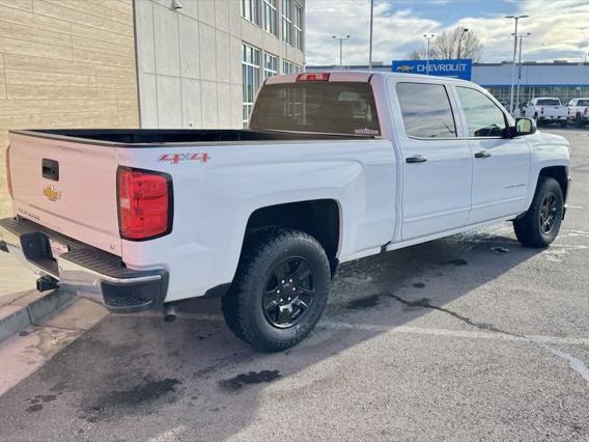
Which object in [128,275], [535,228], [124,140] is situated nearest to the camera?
[128,275]

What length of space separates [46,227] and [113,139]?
1.36 meters

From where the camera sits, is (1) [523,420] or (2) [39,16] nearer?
(1) [523,420]

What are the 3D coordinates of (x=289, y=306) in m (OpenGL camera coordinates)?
(-0.03, -0.62, -4.02)

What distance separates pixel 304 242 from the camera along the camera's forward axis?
153 inches

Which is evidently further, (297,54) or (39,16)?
(297,54)

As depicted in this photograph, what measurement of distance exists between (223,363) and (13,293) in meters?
2.20

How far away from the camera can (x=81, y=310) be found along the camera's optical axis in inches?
190

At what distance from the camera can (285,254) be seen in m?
3.79

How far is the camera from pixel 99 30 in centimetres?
882

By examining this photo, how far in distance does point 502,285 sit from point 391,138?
81.5 inches

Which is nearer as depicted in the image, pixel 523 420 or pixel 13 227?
pixel 523 420

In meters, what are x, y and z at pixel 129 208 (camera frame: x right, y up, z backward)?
(-0.90, 0.07, -2.99)

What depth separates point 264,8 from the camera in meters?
20.8

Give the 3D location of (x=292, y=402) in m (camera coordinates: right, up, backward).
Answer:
(-0.01, -1.10, -3.34)

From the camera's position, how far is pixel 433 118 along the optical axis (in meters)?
5.11

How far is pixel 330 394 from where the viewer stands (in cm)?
341

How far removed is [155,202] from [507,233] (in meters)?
6.05

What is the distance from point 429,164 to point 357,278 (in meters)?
1.55

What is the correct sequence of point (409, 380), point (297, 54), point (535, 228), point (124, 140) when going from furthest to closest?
point (297, 54) → point (535, 228) → point (124, 140) → point (409, 380)

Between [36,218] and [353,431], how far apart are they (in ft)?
8.57

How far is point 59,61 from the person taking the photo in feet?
25.5

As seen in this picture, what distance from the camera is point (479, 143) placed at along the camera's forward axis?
5.51 meters
